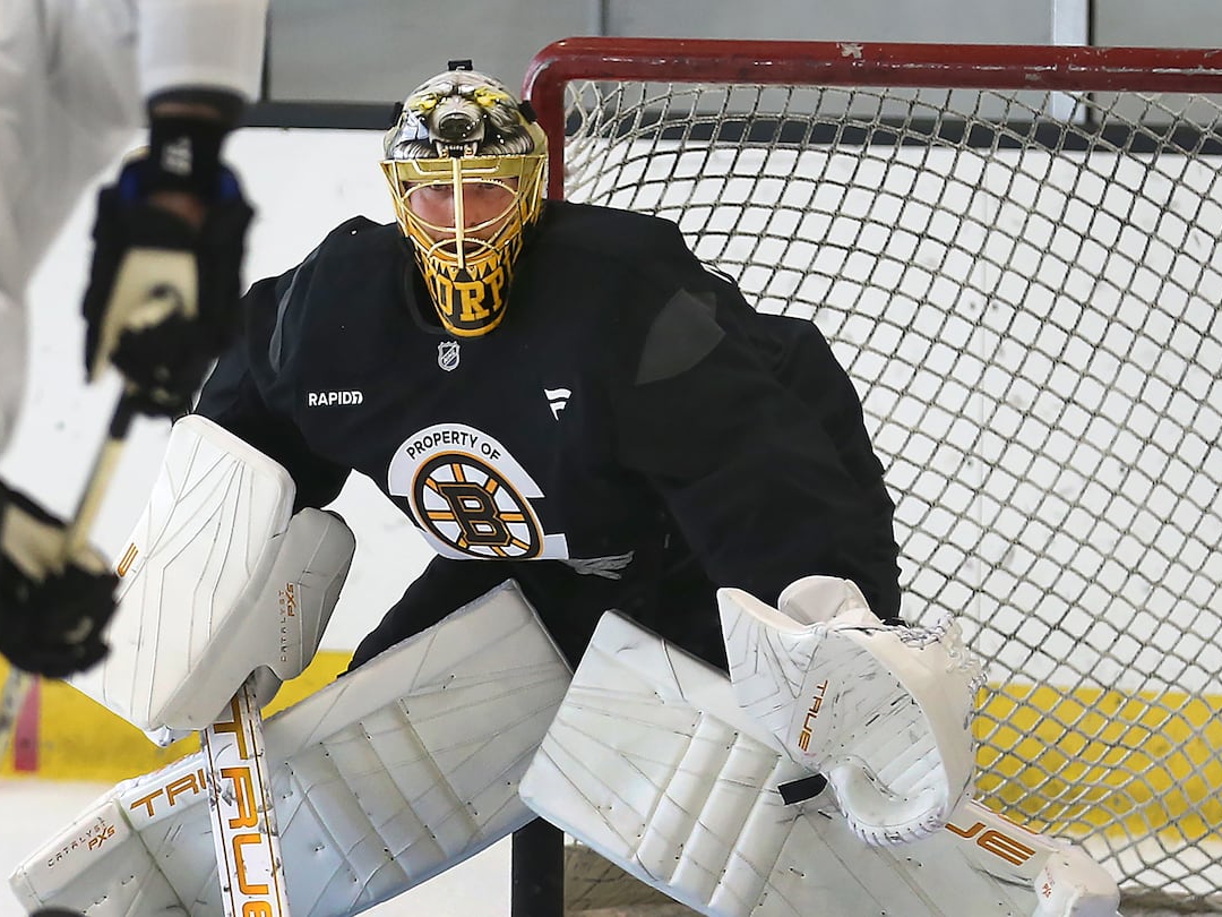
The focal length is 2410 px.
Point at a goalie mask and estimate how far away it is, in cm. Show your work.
Location: (465, 191)
Opposite edges: (462, 61), (471, 335)
Size in pixels = √((471 − 462)² + (335 − 61)²) = 274 px
True size ≈ 29.5 cm
Distance from the camera = focal length × true size / size in pixels = 2410 × 29.5 / 274 = 259.5 cm
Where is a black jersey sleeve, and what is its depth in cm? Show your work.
Location: (755, 443)
Opposite edges: (651, 285), (881, 616)
Size in pixels = √((881 − 651)² + (616 − 285)²) = 403 px
True size ≈ 42.8 cm
Distance from the camera = focal length × true size / size in pixels = 2410 × 42.8 / 403 = 256.0 cm
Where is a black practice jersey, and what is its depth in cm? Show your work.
Location: (574, 423)
Opposite edges: (247, 335), (892, 506)
Size in pixels = √((892 − 247)² + (506 − 335)²) = 667 px
True size ≈ 73.4 cm
Distance from the camera = focal length × true size / size in pixels = 2410 × 73.4 / 667 = 265.2 cm
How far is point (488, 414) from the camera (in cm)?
264.0
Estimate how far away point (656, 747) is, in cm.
267.3
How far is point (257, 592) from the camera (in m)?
2.733
